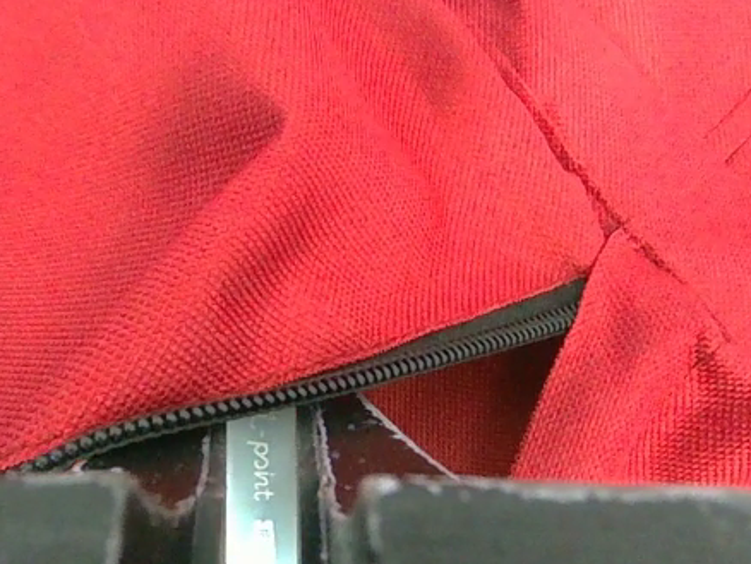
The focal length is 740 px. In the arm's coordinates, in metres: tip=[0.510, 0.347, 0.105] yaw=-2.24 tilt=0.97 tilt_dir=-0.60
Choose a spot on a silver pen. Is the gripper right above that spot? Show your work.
Silver pen: pixel (261, 528)
Where the gripper would land: (269, 339)
Error right in the image ~ 0.004 m
Error up in the image ~ -0.025 m
Image right, in the arm's axes = (cos(yaw), sin(yaw)) = (cos(-2.24), sin(-2.24)) = (-0.620, -0.784)
Image up, in the arm's axes = (-sin(yaw), cos(yaw)) = (0.784, -0.620)
Move = error right * image right + error up * image up = 0.004 * (-0.620, -0.784) + (-0.025) * (0.784, -0.620) = (-0.022, 0.012) m
Target = tip + move = (0.510, 0.347) + (-0.022, 0.012) = (0.488, 0.359) m
Distance to move = sqrt((-0.022)**2 + 0.012**2) = 0.025 m
Lined up (within 0.02 m)? 0.025 >= 0.02, so no
